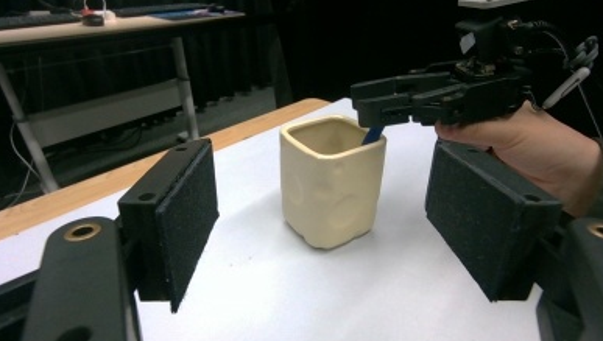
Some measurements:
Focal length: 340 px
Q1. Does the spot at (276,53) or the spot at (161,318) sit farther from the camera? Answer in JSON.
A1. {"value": "spot at (276,53)"}

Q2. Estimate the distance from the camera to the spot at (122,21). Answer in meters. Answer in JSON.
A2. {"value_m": 1.27}

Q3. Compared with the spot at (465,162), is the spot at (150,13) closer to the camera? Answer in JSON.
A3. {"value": false}

